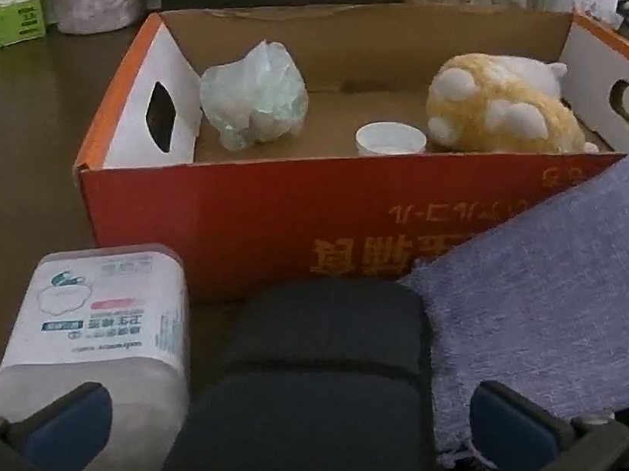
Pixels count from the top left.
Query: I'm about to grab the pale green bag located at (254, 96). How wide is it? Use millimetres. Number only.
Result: 63
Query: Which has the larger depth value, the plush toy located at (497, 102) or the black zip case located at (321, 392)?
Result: plush toy
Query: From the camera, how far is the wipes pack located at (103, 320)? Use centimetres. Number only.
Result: 18.6
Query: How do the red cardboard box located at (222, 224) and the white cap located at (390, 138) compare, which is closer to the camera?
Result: red cardboard box
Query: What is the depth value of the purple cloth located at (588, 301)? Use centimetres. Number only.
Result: 18.7
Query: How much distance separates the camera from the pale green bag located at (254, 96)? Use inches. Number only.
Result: 12.8
